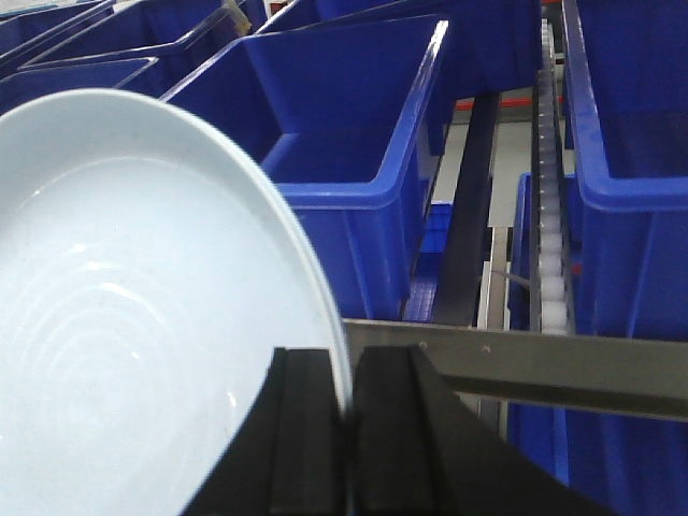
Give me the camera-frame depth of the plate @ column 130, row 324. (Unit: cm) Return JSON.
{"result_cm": 16.1}
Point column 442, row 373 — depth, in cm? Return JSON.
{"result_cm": 48.8}
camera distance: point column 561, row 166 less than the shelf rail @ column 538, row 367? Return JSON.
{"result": false}
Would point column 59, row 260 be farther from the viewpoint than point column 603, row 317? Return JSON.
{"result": false}
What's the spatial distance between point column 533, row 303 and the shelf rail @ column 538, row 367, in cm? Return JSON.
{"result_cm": 8.8}
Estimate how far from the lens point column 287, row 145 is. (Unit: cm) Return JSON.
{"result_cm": 93.0}
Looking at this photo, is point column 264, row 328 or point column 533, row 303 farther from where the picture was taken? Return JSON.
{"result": "point column 533, row 303"}
